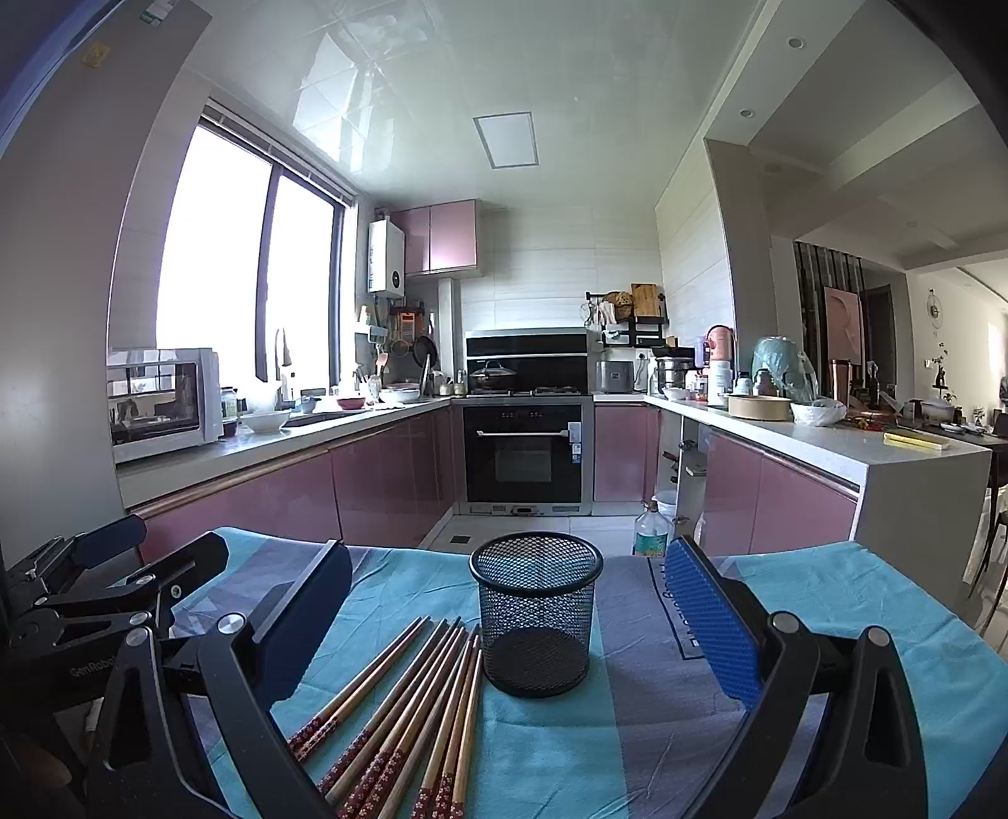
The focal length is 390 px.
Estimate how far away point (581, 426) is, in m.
2.32
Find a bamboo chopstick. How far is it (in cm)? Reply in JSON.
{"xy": [414, 627], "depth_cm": 30.1}
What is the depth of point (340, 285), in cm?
218.9
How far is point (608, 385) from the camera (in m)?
2.35
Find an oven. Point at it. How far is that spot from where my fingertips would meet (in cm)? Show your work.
Where the fingertips would meet: pixel (509, 542), depth ≈ 12.9 cm
Oven: pixel (526, 450), depth ≈ 240.7 cm
Forward = object depth - fingertip depth = 240.7 - 12.9 = 227.8 cm
Right of the fingertips ≈ 12.5 cm
Down from the fingertips ≈ 5.7 cm
Total distance = sqrt(forward^2 + right^2 + down^2) = sqrt(227.8^2 + 12.5^2 + 5.7^2) = 228.2 cm
